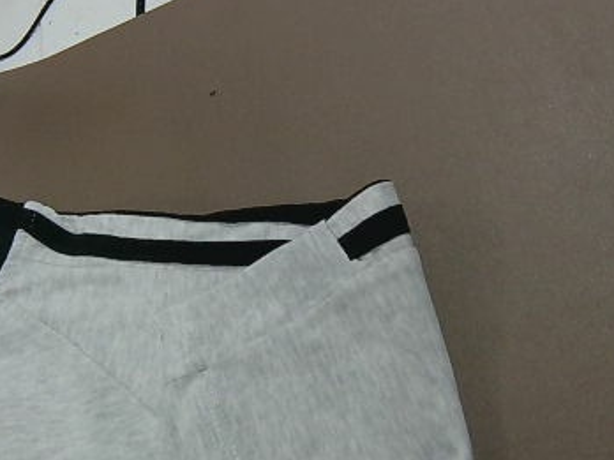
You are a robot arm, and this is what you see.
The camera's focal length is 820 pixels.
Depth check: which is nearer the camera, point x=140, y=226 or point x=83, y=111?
Point x=140, y=226
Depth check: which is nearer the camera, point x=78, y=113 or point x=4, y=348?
Point x=4, y=348
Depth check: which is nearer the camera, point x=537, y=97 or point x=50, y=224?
Point x=537, y=97
